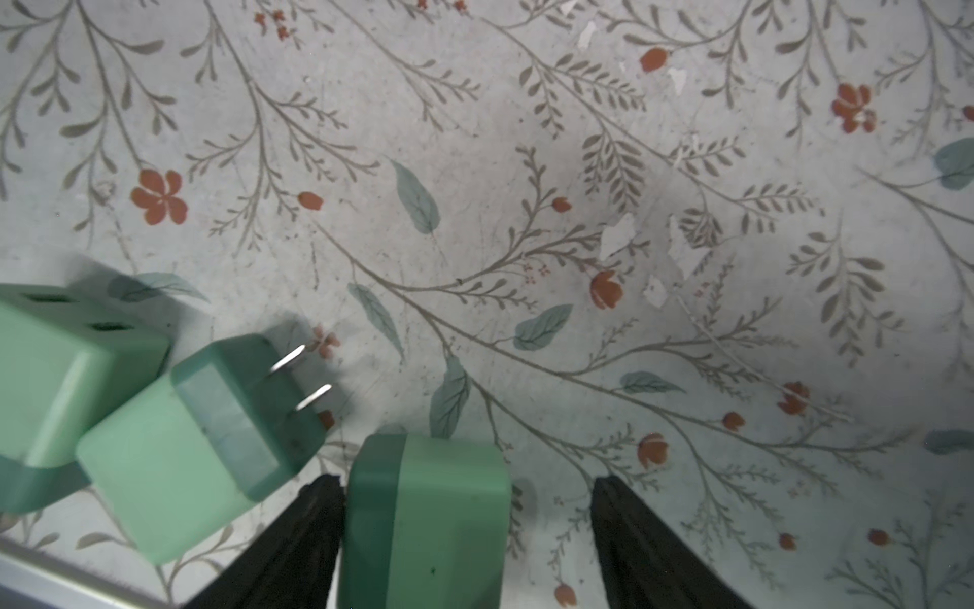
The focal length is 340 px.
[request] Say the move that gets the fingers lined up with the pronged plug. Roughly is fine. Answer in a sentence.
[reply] I'd say 3 inches to the left and 1 inch up.
